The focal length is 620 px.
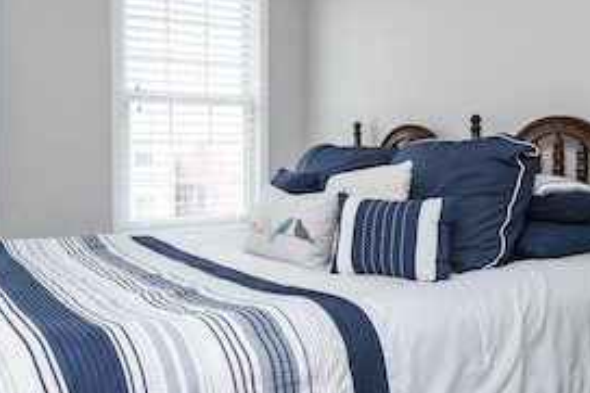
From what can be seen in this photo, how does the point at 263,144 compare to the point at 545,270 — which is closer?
the point at 545,270

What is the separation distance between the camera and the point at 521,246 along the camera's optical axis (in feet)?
7.64

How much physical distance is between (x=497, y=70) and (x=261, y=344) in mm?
2128

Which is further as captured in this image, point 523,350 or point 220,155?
point 220,155

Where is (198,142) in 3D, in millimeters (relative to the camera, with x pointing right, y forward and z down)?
(-621, 3847, -345)

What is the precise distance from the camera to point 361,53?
382cm

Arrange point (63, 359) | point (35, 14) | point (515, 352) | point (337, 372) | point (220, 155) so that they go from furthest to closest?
point (220, 155) > point (35, 14) > point (515, 352) > point (337, 372) > point (63, 359)

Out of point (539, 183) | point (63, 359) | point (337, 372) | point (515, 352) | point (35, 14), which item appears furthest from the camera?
point (35, 14)

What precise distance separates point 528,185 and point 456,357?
0.86 meters

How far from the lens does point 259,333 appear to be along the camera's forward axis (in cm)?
145

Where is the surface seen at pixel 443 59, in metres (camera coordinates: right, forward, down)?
(0.75, 3.31, -0.72)

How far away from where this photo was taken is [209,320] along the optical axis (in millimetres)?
1450

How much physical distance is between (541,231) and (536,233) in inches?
0.9

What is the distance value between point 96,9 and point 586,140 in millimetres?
2528

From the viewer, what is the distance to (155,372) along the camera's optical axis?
4.15 ft

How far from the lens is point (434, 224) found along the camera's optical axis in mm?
2100

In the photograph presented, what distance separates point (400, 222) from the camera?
83.5 inches

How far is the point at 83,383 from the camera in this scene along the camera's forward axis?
1186 millimetres

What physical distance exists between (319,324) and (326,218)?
79 cm

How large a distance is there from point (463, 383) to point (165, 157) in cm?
243

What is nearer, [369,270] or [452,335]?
[452,335]

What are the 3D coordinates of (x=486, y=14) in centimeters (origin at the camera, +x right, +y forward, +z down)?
(90, 307, -88)

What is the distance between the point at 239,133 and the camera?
4.03 metres
